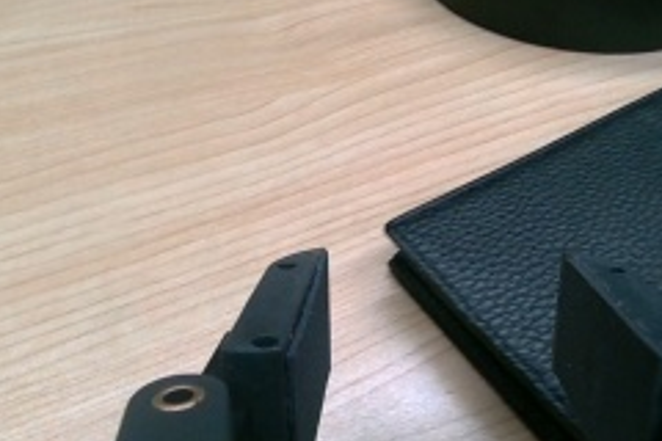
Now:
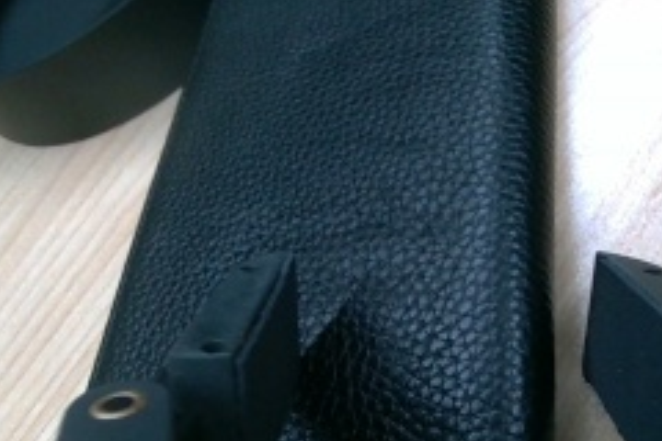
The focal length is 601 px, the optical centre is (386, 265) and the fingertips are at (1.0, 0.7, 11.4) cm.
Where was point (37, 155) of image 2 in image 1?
[476, 31]
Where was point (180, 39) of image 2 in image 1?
[654, 25]
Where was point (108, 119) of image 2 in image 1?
[557, 41]
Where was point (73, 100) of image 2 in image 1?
[553, 16]
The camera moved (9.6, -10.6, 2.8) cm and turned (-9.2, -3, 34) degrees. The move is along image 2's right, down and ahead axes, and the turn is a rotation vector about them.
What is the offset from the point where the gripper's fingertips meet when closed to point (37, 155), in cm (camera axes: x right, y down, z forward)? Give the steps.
Same point in image 1: (476, 31)
Lens distortion: small
Without the rotation = (476, 31) rotated by (9.2, 3, -34) degrees = (326, -105)
Parallax in x = 326 − 37 = 289 px
Pixels from centre = 326 − 386 = -60 px
Depth = (focal length × move right − pixels from centre × move ahead) / parallax = (601 × 9.6 − (-60) × 2.8) / 289 = (5769.6 − (-168)) / 289 = 5937.6 / 289 = 20.5 cm
Right of the camera = (x − centre x) × depth / focal length = (37 − 386) × 20.5 / 601 = -11.9 cm
Down from the camera = (y − centre y) × depth / focal length = (155 − 265) × 20.5 / 601 = -3.8 cm
Offset = (right, down, depth) − fingertips = (-11.9, -3.8, 20.5) − (1.0, 0.7, 11.4) = (-12.9, -4.5, 9.1) cm
Between the fingers? no
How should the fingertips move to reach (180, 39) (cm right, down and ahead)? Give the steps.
Same point in image 1: (654, 25)
Lens distortion: small
Without the rotation = (654, 25) rotated by (9.2, 3, -34) degrees = (486, -234)
Parallax in x = 486 − 180 = 306 px
Pixels from centre = 486 − 386 = 100 px
Depth = (focal length × move right − pixels from centre × move ahead) / parallax = (601 × 9.6 − 100 × 2.8) / 306 = (5769.6 − 280) / 306 = 5489.6 / 306 = 17.9 cm
Right of the camera = (x − centre x) × depth / focal length = (180 − 386) × 17.9 / 601 = -6.1 cm
Down from the camera = (y − centre y) × depth / focal length = (39 − 265) × 17.9 / 601 = -6.7 cm
Offset = (right, down, depth) − fingertips = (-6.1, -6.7, 17.9) − (1.0, 0.7, 11.4) = (-7.1, -7.4, 6.5) cm
Between the fingers? no
